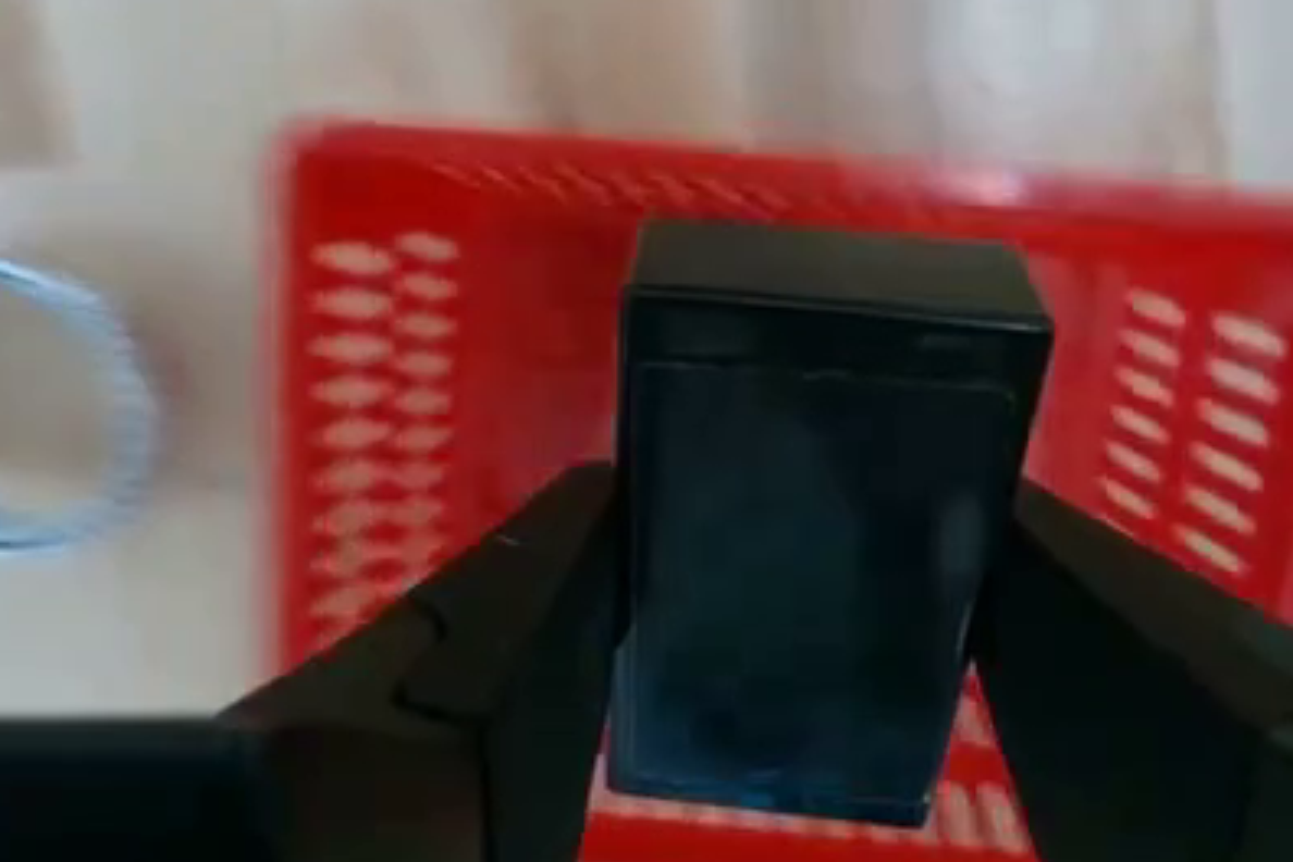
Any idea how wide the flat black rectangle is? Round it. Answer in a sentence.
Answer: The flat black rectangle is roughly 3 cm across.
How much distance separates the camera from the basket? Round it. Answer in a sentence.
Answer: The z-distance from the camera to the basket is 19 cm.
